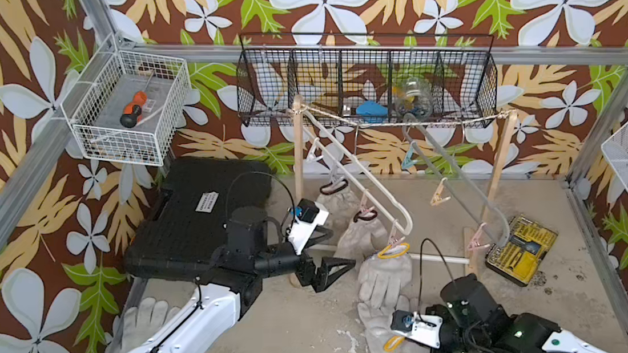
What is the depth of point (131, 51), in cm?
92.2
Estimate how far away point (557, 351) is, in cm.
54.8
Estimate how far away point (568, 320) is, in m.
0.953
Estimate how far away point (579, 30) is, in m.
0.932
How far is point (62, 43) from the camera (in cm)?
79.1
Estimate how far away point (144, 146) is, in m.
0.795
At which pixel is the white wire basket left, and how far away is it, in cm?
(128, 105), 81.7 cm
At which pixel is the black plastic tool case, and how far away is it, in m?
(192, 212), 1.055 m
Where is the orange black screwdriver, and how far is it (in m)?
(133, 112), 0.812 m
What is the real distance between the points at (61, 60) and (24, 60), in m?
0.099
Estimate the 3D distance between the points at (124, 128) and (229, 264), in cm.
37.0
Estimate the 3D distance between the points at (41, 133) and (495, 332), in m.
0.823
